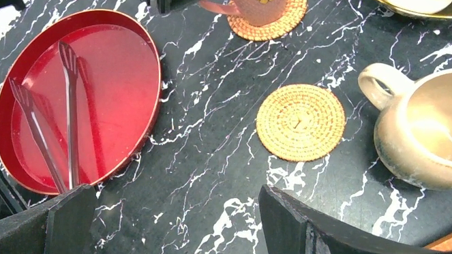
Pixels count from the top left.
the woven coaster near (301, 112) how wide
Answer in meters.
I'd estimate 0.099 m.
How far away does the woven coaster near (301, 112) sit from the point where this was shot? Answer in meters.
Roughly 0.350 m.
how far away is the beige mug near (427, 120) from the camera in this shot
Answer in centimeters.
The beige mug near (427, 120) sits about 29.9 cm away.
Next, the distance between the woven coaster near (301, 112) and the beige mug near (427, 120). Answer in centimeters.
I get 12.3 cm.
